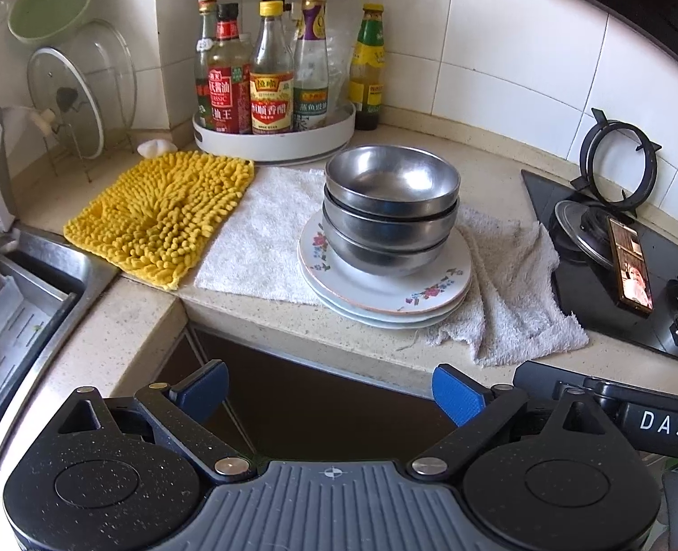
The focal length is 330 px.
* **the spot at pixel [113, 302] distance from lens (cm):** 30.3
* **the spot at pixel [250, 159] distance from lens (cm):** 48.8
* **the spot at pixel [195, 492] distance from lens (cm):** 4.9
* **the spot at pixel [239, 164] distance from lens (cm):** 46.4
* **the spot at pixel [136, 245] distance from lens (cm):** 33.1
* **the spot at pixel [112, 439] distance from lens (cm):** 5.9
